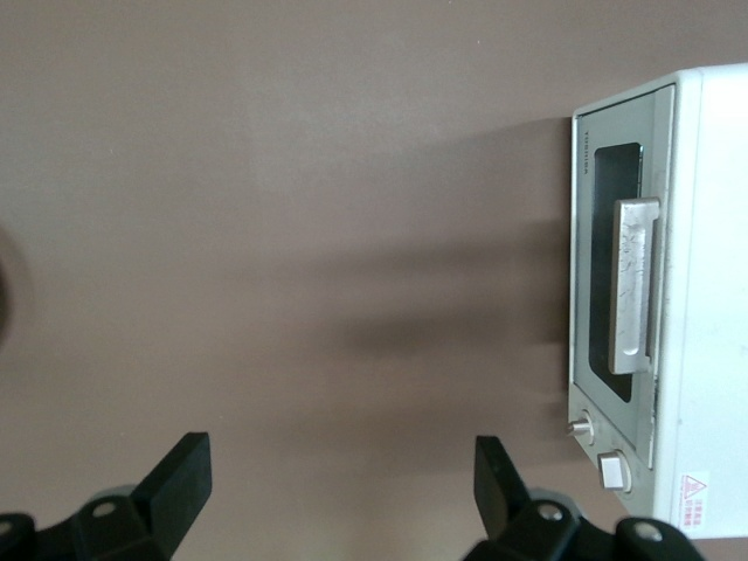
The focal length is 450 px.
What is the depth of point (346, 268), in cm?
52.7
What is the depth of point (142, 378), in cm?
56.0
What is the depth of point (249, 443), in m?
0.577
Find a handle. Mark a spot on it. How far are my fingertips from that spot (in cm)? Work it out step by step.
Where the fingertips would meet: pixel (351, 436), depth ≈ 15.5 cm
Handle: pixel (635, 286), depth ≈ 33.4 cm
Ahead = object depth - fingertip depth = 33.4 - 15.5 = 17.9 cm
Right of the fingertips ≈ 20.1 cm
Down from the fingertips ≈ -4.9 cm
Straight-line distance = sqrt(ahead^2 + right^2 + down^2) = sqrt(17.9^2 + 20.1^2 + (-4.9)^2) = 27.4 cm
